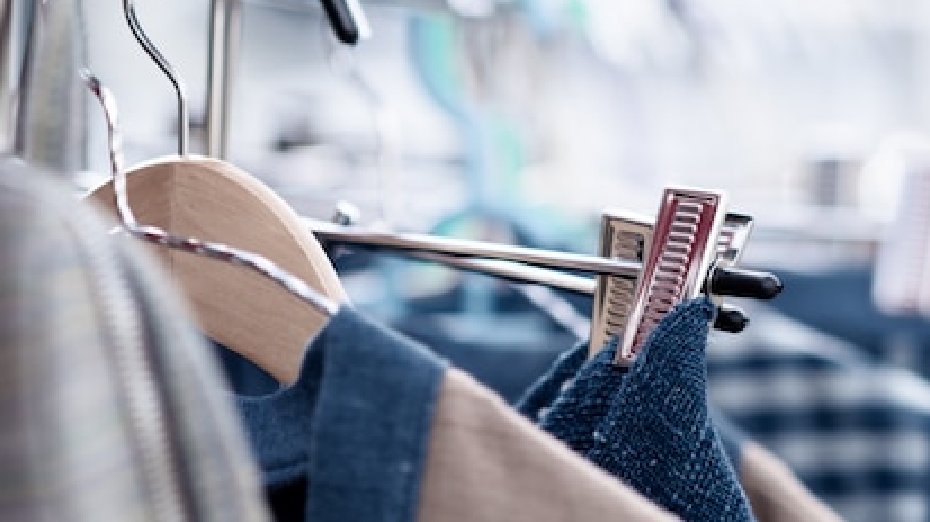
Measure the width of the silver metal clip at (674, 262) from the image. Tell me briefly.
Answer: 2.4 centimeters
Estimate, in the real 3D scene, the distance from the wooden hanger at (221, 232) to the teal hanger at (467, 111). Tell me briefly.
Answer: Just about 42.1 centimeters.
Who is nearer to the camera, the teal hanger at (467, 111) or the silver metal clip at (674, 262)? Tell me briefly.
Answer: The silver metal clip is closer.
How far into the scene is the wooden hanger at (221, 232), counting from the camera? Tell me briefly.
Answer: Maybe 87.5 centimeters.
What is the true length of the silver metal clip at (674, 262), not its size in pixels? Tell me briefly.
Answer: Best guess, 6.9 centimeters.
